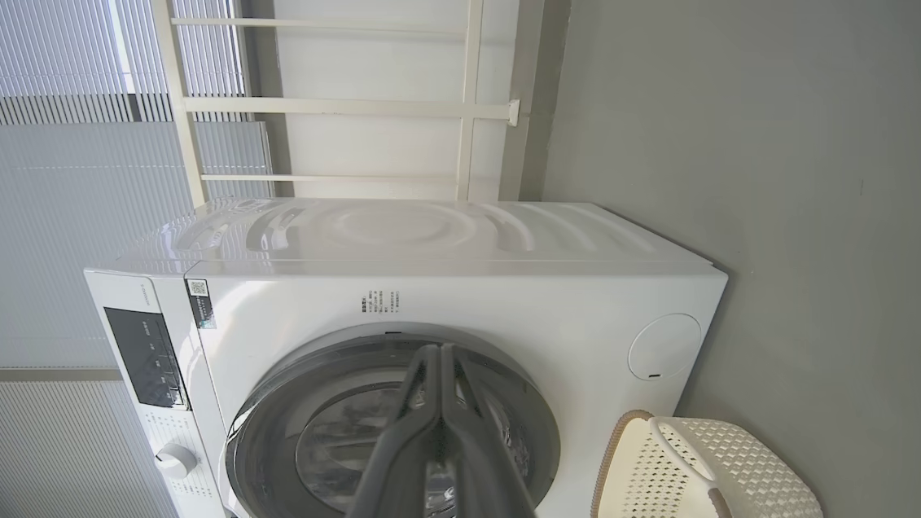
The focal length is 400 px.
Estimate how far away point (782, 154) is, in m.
0.446
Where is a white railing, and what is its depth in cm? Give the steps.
Position in the image: (466, 111)
Opposite edges: (171, 103), (475, 96)
Apparent size = √((475 − 171)² + (103 − 96)²) = 304 px
Real size ≈ 80.9 cm
Distance = focal length × real size / apparent size = 400 × 80.9 / 304 = 106.4 cm
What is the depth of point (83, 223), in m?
1.256
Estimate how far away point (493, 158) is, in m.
1.244
